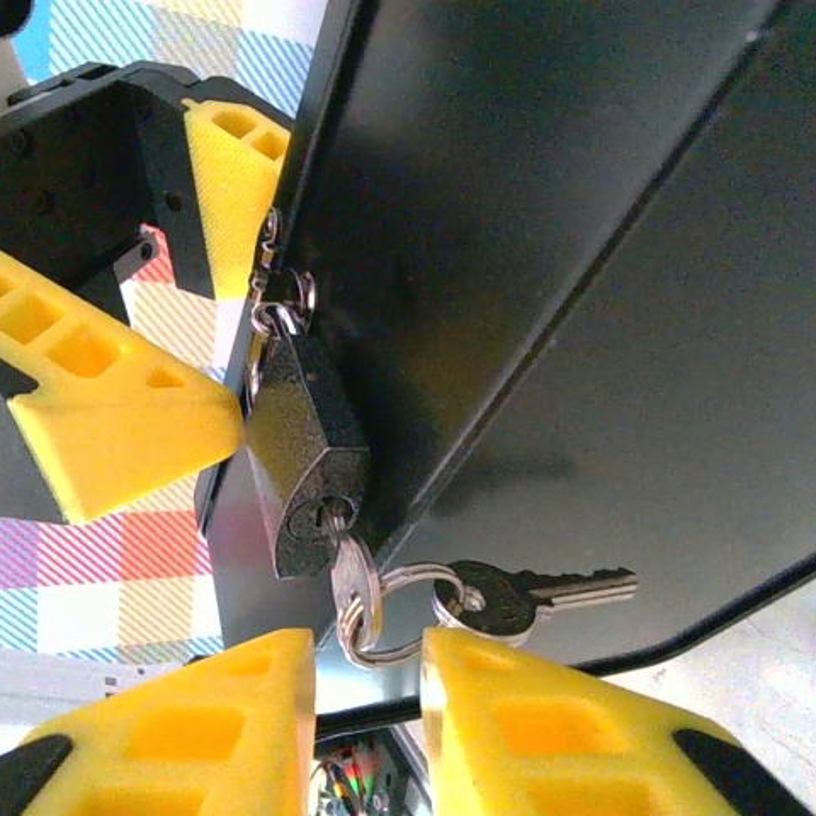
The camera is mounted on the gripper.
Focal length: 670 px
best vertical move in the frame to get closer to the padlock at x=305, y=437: up
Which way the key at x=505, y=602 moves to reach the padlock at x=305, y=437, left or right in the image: left.
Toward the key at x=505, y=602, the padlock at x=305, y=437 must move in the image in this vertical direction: down.
